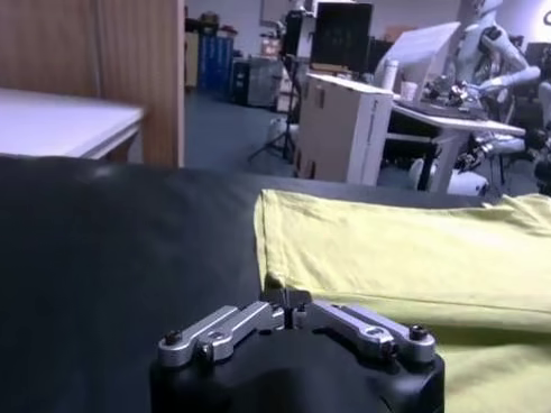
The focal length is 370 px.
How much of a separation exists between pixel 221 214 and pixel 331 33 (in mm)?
1994

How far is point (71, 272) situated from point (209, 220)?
0.15 m

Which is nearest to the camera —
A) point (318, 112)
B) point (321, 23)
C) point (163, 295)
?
point (163, 295)

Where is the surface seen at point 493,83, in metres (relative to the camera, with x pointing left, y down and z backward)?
(-1.479, -0.834, -2.507)

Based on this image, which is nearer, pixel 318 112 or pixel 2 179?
pixel 2 179

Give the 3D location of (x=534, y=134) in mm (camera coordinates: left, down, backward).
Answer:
(-1076, -300, -1532)

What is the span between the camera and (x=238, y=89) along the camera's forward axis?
6428mm

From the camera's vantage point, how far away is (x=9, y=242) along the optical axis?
0.33m

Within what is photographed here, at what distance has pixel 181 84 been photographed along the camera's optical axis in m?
0.98

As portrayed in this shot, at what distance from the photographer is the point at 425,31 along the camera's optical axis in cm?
258.7

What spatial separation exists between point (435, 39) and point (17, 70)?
2.27 meters

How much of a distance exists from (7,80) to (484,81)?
2948mm

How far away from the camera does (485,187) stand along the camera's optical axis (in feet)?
9.37

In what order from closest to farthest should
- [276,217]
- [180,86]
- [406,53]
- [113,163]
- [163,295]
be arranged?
[163,295]
[276,217]
[113,163]
[180,86]
[406,53]

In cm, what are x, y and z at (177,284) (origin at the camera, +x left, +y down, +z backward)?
(8.2, 6.5, -30.8)

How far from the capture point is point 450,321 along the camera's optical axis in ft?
0.96

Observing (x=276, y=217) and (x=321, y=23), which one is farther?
(x=321, y=23)

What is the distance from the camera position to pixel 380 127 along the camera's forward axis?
1197 mm

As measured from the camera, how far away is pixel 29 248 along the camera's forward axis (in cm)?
32.9

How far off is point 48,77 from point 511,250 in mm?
1401

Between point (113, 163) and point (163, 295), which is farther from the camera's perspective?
point (113, 163)

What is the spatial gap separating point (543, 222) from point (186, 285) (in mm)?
504

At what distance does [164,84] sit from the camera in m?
1.01
